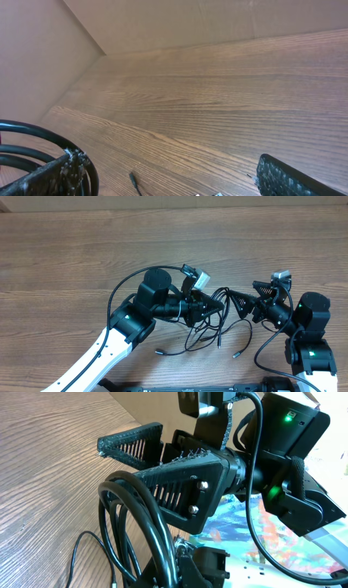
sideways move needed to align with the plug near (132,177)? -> 9.3 cm to the left.
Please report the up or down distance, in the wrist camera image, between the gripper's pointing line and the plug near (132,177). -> 26.3 cm down.
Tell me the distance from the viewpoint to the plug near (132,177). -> 40.3 cm.
